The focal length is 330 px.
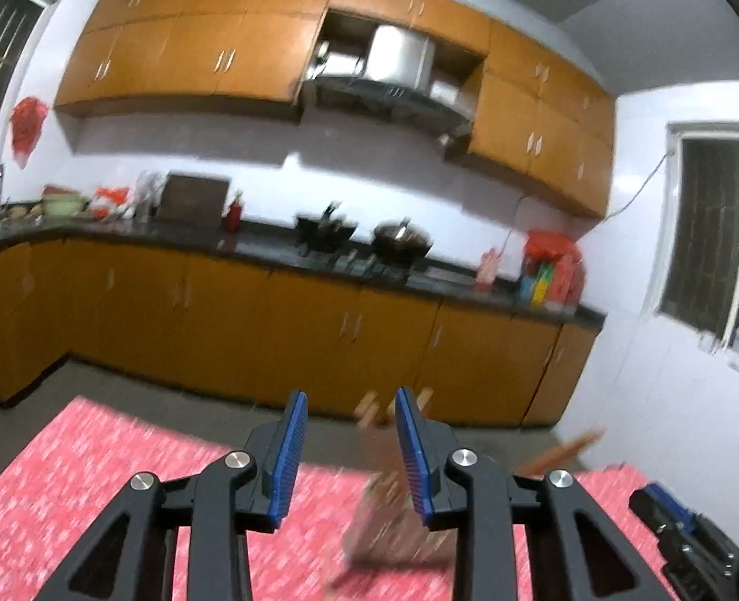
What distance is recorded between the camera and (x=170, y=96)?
120.5cm

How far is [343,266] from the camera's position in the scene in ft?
4.66

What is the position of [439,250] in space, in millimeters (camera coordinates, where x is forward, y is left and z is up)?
(1991, -435, 311)

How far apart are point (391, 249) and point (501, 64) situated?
1291 mm

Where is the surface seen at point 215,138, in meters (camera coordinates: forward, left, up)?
(1.598, 0.889, 0.970)

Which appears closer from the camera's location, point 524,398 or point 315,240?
point 315,240

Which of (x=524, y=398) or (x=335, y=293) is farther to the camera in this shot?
(x=524, y=398)

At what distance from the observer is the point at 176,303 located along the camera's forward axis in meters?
1.25

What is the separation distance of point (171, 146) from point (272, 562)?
2.09 m

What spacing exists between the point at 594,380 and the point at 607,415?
25.3 cm

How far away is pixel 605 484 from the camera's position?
0.48 meters

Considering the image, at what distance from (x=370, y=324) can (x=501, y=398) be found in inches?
35.56

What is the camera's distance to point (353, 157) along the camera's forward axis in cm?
177.0

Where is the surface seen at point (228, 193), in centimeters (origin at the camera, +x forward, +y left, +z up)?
(169.4, 80.4, 62.7)

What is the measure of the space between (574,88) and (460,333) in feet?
5.94

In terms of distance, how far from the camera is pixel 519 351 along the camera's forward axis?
1.62m

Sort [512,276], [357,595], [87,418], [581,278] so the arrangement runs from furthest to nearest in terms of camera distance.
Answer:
[512,276] → [581,278] → [87,418] → [357,595]

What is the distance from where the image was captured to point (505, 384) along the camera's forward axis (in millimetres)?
1657

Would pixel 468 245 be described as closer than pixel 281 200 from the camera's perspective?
No

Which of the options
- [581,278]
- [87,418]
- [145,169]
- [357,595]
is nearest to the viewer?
[357,595]

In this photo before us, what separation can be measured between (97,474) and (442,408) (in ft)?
5.23

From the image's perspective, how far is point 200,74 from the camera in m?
1.17

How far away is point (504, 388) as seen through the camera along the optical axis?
1666mm
